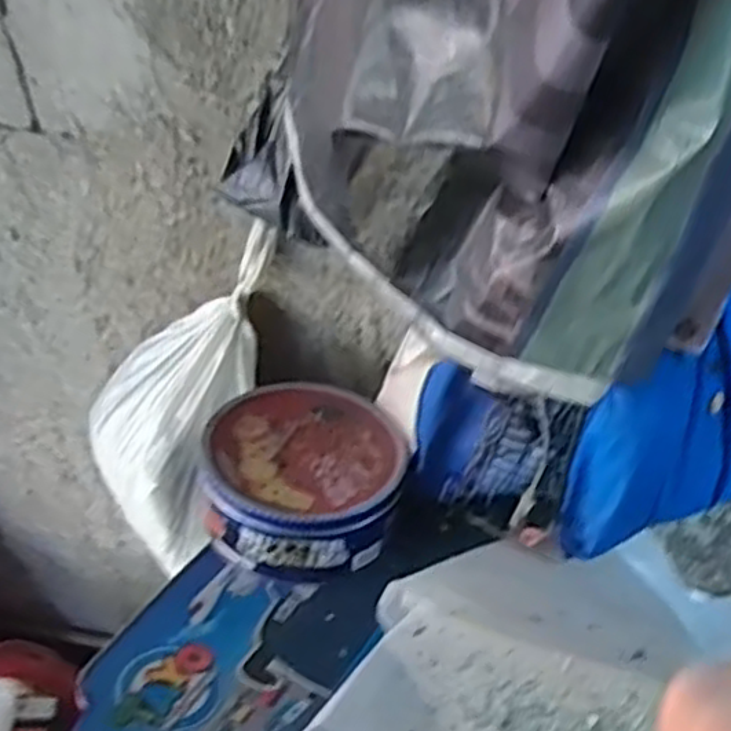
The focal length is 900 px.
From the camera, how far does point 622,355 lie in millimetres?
618

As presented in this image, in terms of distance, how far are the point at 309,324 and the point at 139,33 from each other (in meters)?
0.298

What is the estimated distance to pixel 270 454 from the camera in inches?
32.74

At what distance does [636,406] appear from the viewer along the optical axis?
0.673 meters

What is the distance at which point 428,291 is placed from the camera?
25.07 inches

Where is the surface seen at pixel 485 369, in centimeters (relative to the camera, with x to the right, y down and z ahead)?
(9.0, 0.6, 66.1)

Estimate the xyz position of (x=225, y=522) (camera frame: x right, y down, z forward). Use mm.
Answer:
(-127, 149, 827)

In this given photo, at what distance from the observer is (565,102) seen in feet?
1.487

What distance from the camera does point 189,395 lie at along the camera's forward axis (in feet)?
3.051

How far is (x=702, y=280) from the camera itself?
1.938ft

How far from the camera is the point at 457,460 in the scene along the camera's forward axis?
803mm

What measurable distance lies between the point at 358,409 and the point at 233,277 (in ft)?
0.645

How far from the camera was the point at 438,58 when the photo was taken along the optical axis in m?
0.522

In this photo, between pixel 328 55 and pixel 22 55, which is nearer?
pixel 328 55

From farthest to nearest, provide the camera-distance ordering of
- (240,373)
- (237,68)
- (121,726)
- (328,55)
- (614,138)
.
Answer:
(240,373)
(237,68)
(121,726)
(328,55)
(614,138)

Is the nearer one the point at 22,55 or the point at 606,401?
the point at 606,401

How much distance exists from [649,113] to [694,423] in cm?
30.2

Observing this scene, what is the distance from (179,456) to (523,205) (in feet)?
1.636

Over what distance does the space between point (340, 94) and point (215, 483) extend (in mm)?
371

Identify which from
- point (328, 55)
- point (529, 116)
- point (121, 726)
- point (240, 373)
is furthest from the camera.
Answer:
point (240, 373)

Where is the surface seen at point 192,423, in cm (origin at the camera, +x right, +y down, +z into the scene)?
(-17.2, 6.4, 92.5)

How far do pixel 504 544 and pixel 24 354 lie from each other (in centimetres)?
67.0

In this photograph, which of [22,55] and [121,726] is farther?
[22,55]
